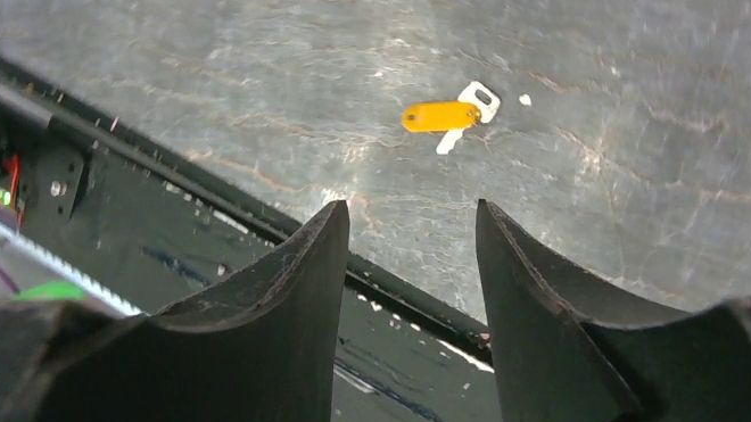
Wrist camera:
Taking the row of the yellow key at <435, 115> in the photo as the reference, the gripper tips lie below it.
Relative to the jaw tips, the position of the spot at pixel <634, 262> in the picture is lower.
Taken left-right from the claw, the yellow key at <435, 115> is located 1.4 cm right.
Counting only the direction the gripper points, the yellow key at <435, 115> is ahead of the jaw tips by 13.9 cm.
